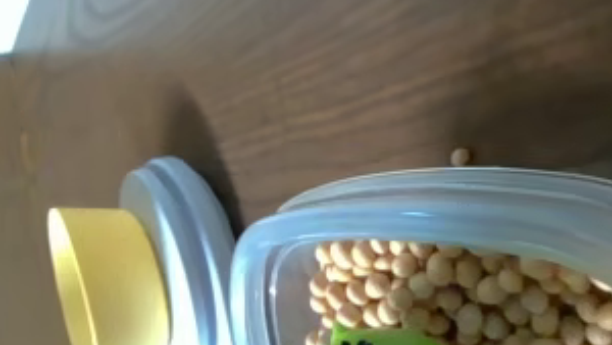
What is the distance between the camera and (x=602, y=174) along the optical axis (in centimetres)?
16.5

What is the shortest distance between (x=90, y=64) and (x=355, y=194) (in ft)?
1.727

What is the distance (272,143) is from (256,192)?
3.6cm

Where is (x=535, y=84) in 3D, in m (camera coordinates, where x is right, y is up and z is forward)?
(0.062, 0.024, 0.178)

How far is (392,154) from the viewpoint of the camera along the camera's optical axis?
0.240 metres

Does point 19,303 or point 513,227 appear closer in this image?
point 513,227

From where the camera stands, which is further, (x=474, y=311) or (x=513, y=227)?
(x=474, y=311)

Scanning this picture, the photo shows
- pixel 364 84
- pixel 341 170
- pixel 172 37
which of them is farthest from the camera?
pixel 172 37

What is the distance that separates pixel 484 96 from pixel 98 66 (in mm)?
466

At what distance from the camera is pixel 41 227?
1107mm

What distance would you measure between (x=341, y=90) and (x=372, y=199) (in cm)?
13.0

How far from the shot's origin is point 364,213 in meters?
0.137

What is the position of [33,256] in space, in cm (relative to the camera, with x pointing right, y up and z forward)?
(-45.4, -14.0, 110.3)

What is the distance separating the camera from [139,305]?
1.217 ft

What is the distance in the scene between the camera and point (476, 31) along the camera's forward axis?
193 mm

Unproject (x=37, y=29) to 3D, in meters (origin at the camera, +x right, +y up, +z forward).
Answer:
(-0.335, 0.178, 0.828)

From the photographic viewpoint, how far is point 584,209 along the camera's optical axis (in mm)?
90

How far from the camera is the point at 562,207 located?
3.66 inches

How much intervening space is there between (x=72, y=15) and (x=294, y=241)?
0.555 metres

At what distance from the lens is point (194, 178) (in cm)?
38.8

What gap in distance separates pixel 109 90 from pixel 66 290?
0.196 metres

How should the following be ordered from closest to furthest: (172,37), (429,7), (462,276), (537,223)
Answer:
(537,223) < (462,276) < (429,7) < (172,37)
